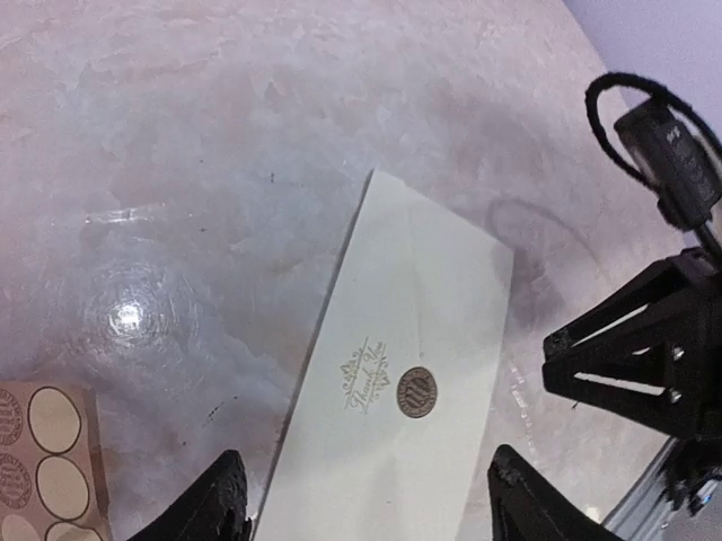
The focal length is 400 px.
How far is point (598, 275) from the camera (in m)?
0.300
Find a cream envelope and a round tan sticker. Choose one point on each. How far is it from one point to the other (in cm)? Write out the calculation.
Cream envelope: pixel (377, 461), depth ≈ 17.9 cm
Round tan sticker: pixel (417, 391), depth ≈ 19.7 cm
Difference across the image ≈ 3.7 cm
Depth difference = 19.7 − 17.9 = 1.8 cm
Straight-line distance = √(difference across the image² + depth difference²) = √(3.7² + 1.8²) = 4.1 cm
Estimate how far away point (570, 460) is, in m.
0.235
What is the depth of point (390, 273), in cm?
20.8
